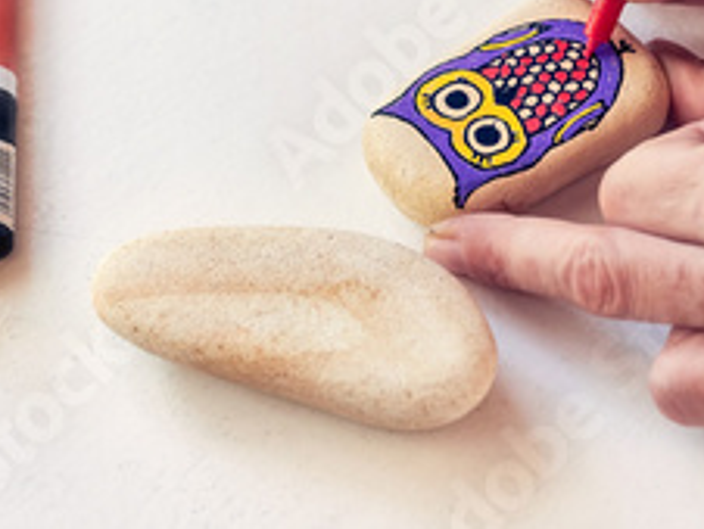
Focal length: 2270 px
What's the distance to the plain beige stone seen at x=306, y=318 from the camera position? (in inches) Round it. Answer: Its depth is about 23 inches.
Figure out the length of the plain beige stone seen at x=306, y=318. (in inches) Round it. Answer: Approximately 4 inches.
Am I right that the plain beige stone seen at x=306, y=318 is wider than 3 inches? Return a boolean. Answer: False
